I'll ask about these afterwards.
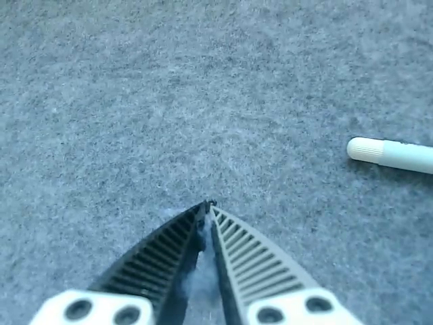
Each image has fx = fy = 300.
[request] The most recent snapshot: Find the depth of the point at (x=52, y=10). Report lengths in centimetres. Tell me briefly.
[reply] Looks like 25.0 cm.
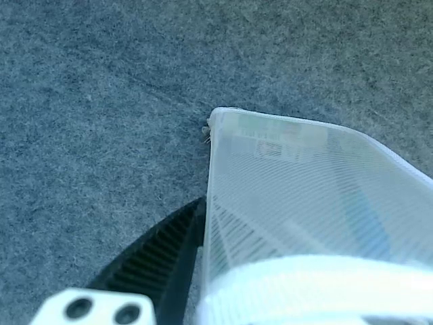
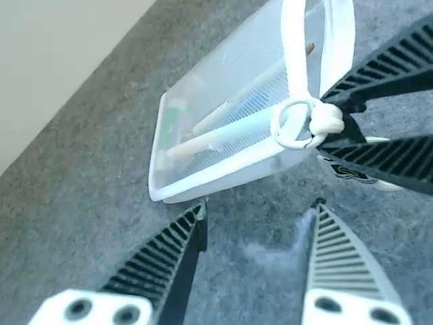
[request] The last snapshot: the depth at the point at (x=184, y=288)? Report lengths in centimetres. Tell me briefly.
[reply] Roughly 10.2 cm from the viewpoint.
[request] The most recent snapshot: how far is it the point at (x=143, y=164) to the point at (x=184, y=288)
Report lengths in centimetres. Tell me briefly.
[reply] Approximately 26.0 cm.
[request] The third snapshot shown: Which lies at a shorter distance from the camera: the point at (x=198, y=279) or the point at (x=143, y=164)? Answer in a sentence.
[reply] The point at (x=198, y=279) is closest.
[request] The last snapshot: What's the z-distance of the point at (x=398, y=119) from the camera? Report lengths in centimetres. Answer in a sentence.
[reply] The depth is 25.0 cm.
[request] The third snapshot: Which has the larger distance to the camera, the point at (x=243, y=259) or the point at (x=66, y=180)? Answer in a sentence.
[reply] The point at (x=66, y=180) is the more distant one.
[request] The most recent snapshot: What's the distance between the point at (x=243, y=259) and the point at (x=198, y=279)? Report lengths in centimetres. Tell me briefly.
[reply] Looks like 4.4 cm.
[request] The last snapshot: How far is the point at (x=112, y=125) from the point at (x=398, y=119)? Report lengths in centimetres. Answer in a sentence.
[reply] It's about 32.0 cm.
